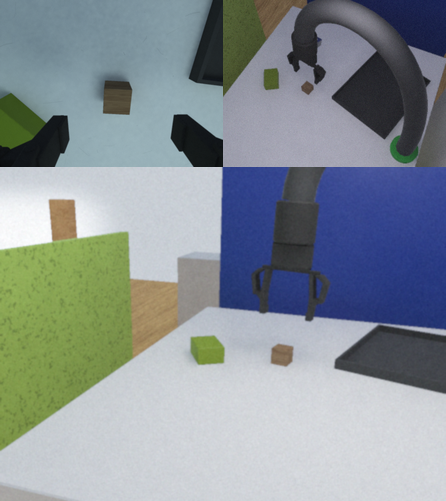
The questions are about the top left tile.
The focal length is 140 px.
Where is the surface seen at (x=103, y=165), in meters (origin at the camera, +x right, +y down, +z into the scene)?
(-0.014, 0.133, 0.233)

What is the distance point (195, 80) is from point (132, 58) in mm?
80

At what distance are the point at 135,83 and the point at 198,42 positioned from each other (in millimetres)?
89

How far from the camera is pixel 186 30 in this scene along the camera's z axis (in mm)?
170

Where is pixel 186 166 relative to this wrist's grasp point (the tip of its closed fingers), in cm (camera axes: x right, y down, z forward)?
(11.5, 10.3, 12.8)

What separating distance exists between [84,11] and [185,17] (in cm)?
11.6

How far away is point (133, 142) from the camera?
0.719ft

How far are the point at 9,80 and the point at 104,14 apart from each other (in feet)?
0.48

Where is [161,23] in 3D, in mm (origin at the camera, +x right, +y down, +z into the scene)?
(58, -70, 167)

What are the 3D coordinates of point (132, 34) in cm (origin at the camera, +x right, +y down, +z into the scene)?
(2.5, -5.8, 17.1)

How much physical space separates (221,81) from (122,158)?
17.7 cm

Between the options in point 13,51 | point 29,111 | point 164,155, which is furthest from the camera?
point 164,155

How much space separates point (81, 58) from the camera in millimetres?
179

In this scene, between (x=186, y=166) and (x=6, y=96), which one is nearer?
(x=6, y=96)

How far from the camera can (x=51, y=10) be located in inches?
6.40

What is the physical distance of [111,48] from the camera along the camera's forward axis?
176 mm

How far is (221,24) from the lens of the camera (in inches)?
6.50

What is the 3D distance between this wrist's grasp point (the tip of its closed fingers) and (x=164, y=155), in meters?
0.16

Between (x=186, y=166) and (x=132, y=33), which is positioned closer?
(x=132, y=33)

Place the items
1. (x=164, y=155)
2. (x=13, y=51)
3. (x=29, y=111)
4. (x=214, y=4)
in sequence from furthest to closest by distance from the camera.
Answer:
(x=164, y=155)
(x=29, y=111)
(x=13, y=51)
(x=214, y=4)

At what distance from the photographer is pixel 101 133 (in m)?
0.21

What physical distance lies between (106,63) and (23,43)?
0.338 ft

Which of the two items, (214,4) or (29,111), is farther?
(29,111)

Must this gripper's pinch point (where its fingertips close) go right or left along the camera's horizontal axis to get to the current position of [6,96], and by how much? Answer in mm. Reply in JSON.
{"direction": "left", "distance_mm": 140}

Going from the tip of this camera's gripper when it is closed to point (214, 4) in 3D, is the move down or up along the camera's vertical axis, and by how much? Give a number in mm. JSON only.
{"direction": "up", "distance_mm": 117}

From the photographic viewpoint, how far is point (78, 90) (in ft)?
0.63

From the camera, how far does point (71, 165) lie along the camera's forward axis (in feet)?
0.77
